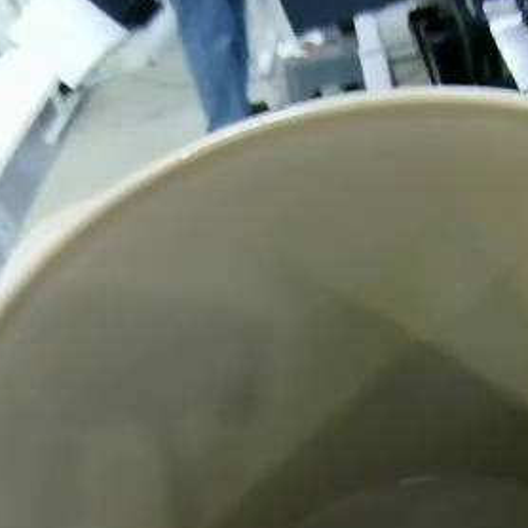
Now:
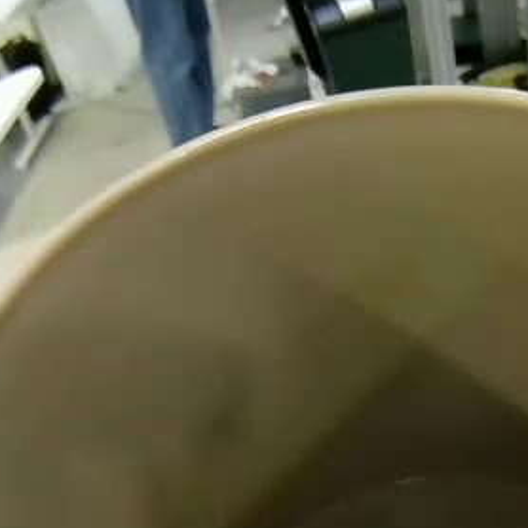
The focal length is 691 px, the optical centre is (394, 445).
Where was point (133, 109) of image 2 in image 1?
[167, 82]
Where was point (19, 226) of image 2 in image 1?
[50, 203]
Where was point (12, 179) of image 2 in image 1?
[42, 155]
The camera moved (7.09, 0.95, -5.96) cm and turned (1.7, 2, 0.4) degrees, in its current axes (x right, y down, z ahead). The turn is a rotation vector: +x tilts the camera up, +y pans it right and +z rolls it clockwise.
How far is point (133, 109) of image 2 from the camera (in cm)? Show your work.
Match in image 1: (167, 82)
Lens distortion: too large to triangulate
Depth by eye ~ 276.7 cm
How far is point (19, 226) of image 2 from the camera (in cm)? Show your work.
Match in image 1: (50, 203)
Lens distortion: too large to triangulate
Depth by eye ~ 225.6 cm
